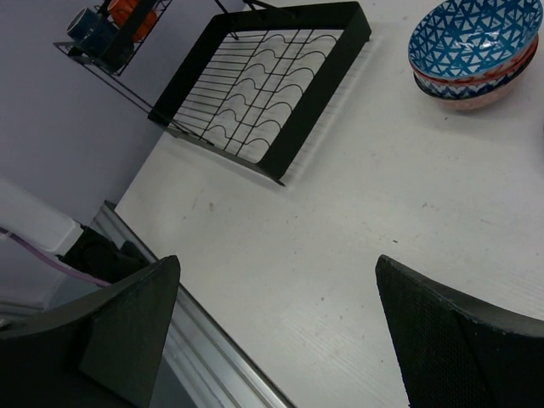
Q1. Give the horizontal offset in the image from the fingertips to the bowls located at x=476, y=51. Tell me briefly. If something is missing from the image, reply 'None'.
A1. Maybe 222 millimeters right.

